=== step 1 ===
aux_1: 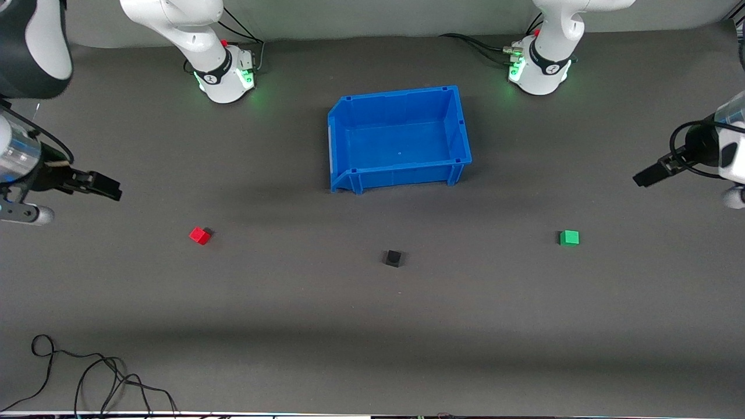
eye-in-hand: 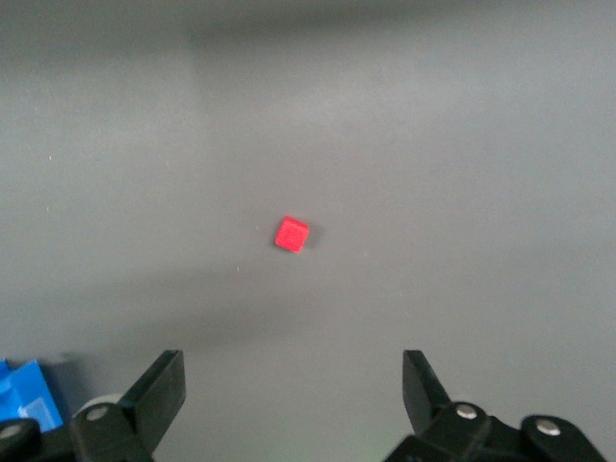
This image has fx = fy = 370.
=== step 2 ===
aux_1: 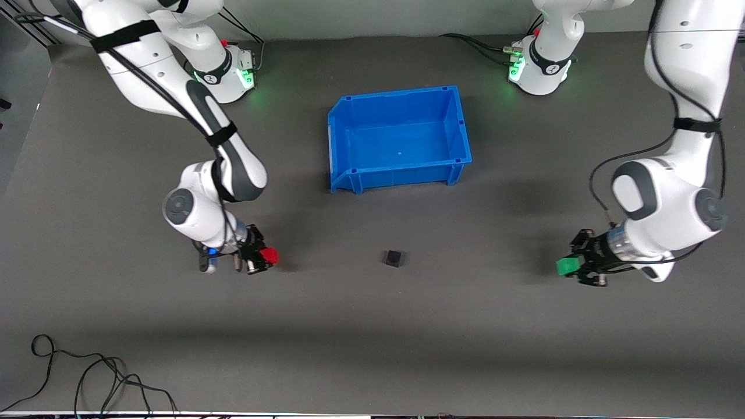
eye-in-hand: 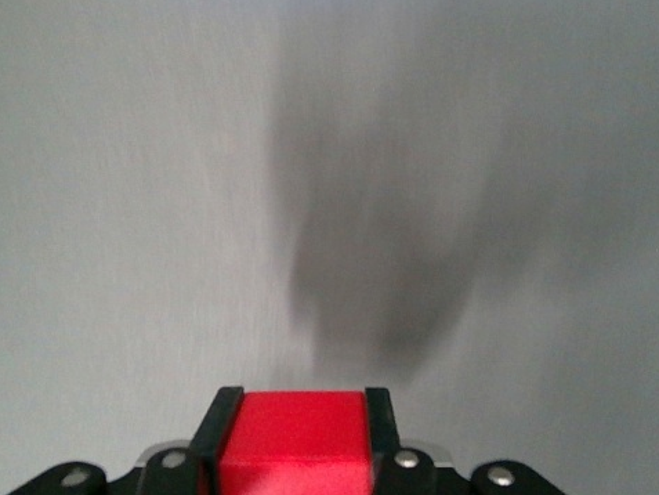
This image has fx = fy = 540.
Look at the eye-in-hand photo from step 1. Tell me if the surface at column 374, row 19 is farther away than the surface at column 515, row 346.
No.
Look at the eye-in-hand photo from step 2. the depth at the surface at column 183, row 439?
20.7 cm.
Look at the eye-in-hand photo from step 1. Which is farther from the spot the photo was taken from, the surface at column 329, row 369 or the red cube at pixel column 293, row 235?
The surface at column 329, row 369.
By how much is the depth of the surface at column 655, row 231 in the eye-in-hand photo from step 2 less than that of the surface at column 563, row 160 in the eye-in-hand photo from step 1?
38.6 cm.
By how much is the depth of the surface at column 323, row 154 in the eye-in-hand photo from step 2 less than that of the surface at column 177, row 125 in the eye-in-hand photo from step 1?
33.1 cm.
